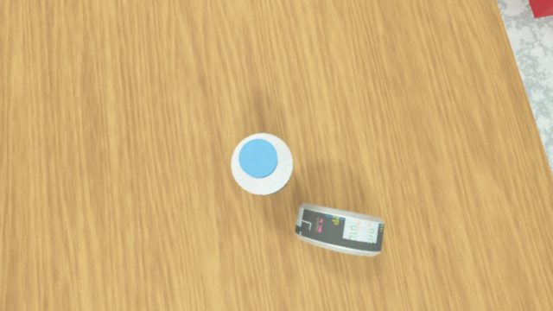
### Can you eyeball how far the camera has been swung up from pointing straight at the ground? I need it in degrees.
8

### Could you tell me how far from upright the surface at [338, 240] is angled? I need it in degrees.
80

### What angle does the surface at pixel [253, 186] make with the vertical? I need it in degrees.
31

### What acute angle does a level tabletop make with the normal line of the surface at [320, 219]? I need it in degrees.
56

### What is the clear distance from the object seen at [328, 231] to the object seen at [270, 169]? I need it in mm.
25

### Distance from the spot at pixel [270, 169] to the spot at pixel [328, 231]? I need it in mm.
82

